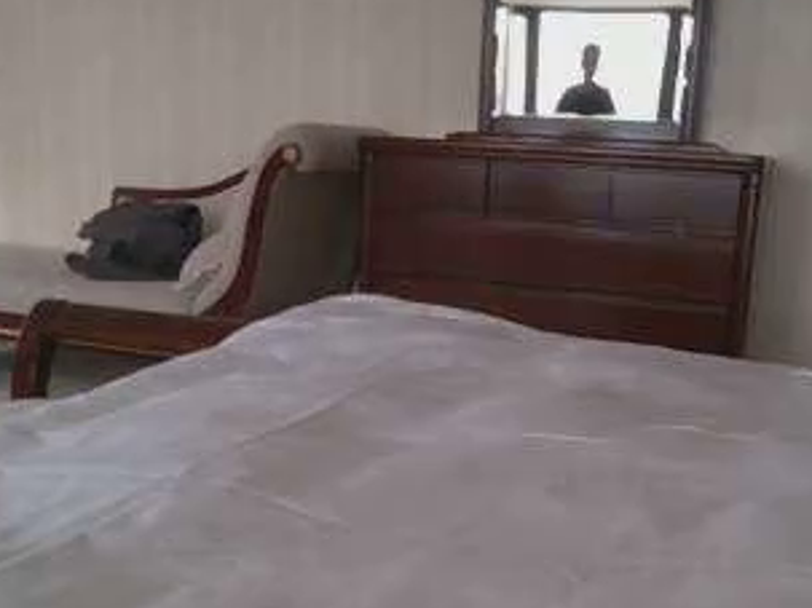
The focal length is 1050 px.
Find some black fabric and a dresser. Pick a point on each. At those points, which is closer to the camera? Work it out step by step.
Black fabric: at (143, 242), depth ≈ 332.6 cm
Dresser: at (572, 237), depth ≈ 295.4 cm
Compare the depths: 295.4 < 332.6
Closer: dresser
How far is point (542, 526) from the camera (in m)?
0.749
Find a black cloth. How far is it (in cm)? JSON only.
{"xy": [582, 100], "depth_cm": 329.8}
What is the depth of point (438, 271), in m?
3.096
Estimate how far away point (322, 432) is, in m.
0.930
